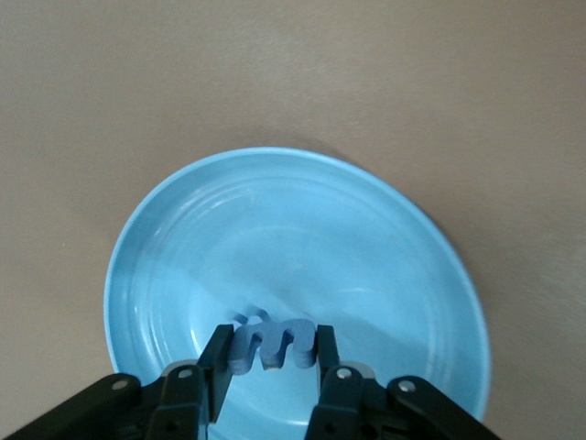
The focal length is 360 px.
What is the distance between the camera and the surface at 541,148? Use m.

0.153 m

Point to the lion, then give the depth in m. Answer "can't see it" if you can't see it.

can't see it

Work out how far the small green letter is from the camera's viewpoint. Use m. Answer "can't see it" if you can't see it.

can't see it

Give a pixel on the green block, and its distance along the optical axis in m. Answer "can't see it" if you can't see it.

can't see it

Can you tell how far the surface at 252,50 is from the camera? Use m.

0.179 m

